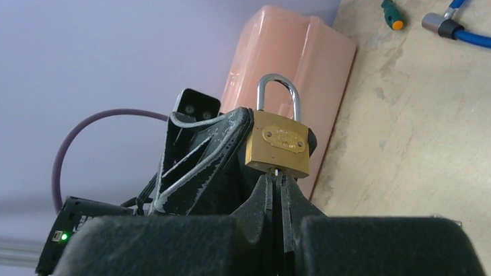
**How far off are the gripper fingertips from the padlock? Answer in centimeters. Round it.**
Around 2 centimetres

